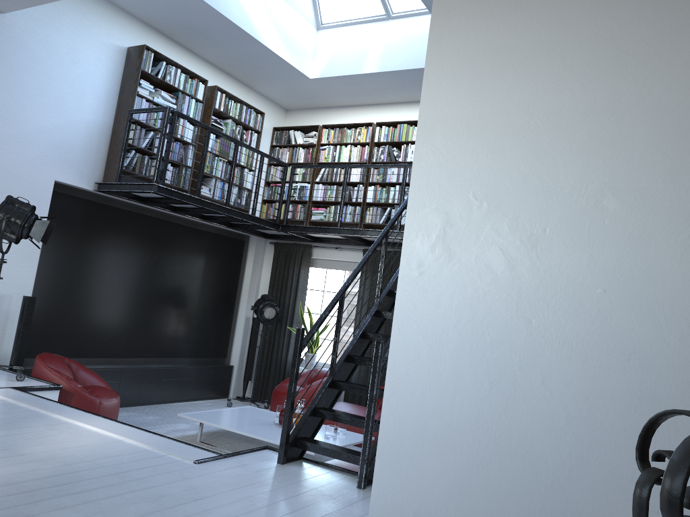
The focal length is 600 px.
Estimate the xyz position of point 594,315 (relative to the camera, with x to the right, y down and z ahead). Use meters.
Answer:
(1.05, 0.34, 2.51)

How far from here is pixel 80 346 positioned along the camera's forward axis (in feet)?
21.9

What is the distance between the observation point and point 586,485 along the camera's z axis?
2411mm

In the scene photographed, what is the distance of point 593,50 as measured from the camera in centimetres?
271

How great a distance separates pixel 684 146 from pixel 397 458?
1860 mm

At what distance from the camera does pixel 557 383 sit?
2.53 metres

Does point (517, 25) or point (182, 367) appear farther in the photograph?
point (182, 367)

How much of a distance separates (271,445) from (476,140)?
4.54 meters

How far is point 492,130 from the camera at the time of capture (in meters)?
2.88

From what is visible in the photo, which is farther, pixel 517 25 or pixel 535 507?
pixel 517 25

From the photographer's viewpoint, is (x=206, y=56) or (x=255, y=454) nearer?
(x=255, y=454)

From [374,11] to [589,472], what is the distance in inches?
257

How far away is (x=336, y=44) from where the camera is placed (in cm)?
797

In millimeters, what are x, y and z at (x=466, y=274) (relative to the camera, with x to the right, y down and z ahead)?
(573, 188, 2815)

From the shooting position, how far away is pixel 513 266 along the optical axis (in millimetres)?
2713

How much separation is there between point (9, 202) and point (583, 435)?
15.9 ft

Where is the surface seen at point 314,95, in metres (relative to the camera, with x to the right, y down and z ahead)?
(-0.45, -2.03, 8.73)

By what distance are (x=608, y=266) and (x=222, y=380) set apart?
7059mm

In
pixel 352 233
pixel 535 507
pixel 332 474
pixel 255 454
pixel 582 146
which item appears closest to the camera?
pixel 535 507

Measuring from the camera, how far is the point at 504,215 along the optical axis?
277cm

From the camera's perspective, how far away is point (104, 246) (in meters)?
6.89

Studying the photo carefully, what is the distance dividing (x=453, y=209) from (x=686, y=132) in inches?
40.4

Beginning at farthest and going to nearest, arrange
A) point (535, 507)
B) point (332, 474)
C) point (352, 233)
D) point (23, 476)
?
1. point (352, 233)
2. point (332, 474)
3. point (23, 476)
4. point (535, 507)
